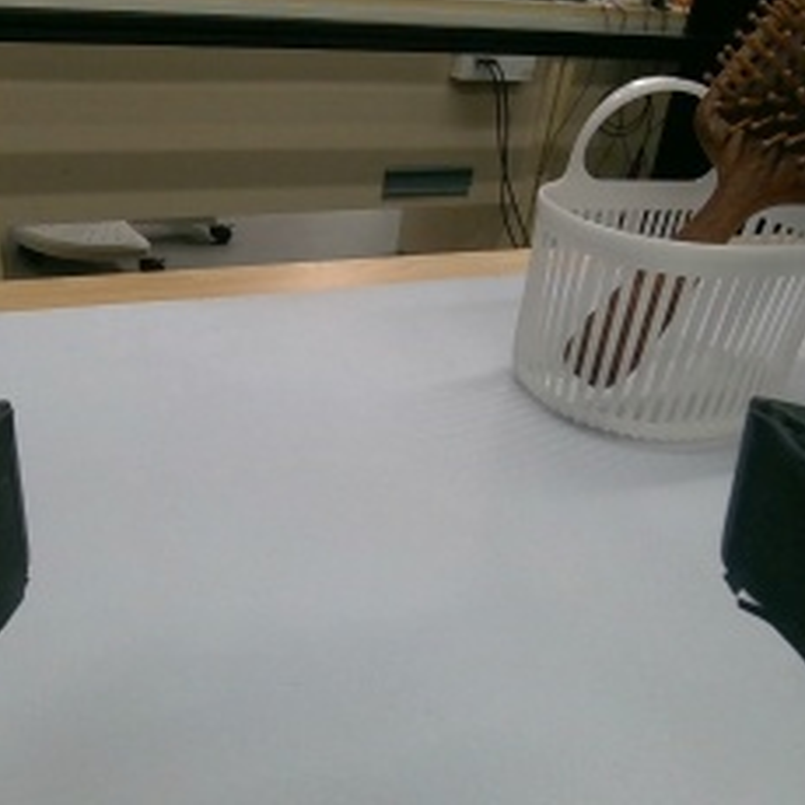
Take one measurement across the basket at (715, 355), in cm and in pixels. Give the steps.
Actual size ≈ 12.3 cm
Opposite edges: (541, 205), (801, 334)
Size in pixels = √((801 − 541)² + (334 − 205)²) = 290 px
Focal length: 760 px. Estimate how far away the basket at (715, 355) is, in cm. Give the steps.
Depth = focal length × actual size / size in pixels = 760 × 12.3 / 290 = 32.2 cm
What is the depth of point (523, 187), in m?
1.678
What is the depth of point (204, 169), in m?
1.456
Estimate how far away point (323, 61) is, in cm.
140.4
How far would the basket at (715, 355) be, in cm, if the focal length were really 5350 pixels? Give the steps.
Depth = focal length × actual size / size in pixels = 5350 × 12.3 / 290 = 226.9 cm
